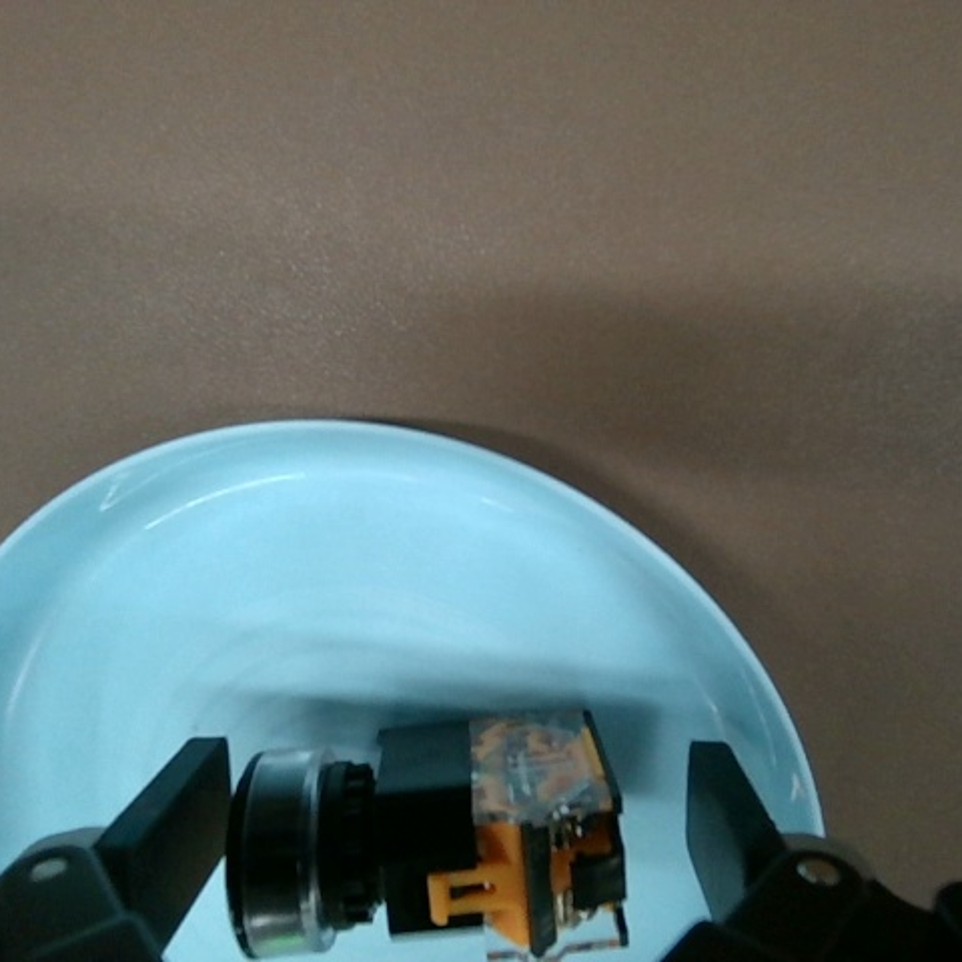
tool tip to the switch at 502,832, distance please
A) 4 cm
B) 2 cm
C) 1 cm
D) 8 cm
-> A
